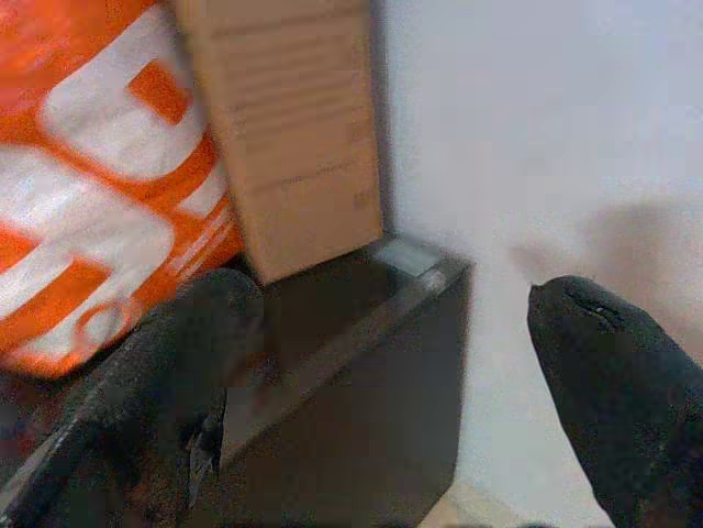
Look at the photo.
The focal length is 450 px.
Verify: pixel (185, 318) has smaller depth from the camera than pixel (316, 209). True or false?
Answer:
true
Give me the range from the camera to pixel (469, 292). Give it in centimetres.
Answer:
The camera is 60.2 centimetres from pixel (469, 292).
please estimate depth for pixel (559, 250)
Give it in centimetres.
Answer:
47.5 centimetres.
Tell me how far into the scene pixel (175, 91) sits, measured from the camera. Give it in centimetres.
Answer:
Its depth is about 44.1 centimetres.
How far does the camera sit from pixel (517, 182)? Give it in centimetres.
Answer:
That's 47.2 centimetres.
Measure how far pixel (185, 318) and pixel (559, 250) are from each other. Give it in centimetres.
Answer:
Best guess: 47.3 centimetres.
